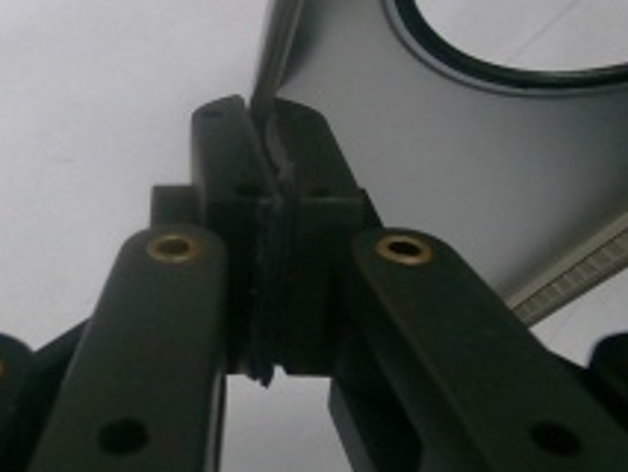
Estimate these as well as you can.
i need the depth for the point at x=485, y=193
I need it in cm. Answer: 15.3
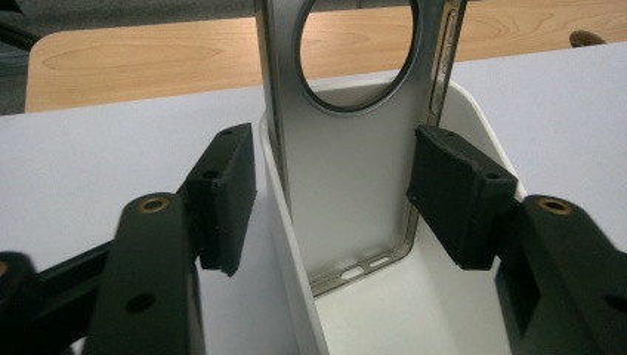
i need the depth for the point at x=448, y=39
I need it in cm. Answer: 12.8
